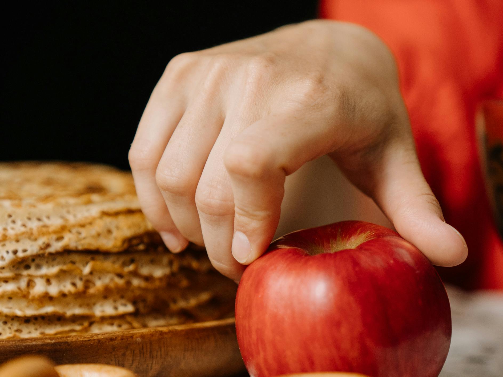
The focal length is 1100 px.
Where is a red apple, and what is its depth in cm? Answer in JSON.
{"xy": [345, 308], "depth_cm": 39.1}
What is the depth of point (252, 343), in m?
0.410
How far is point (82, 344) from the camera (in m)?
0.405
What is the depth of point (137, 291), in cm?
43.9
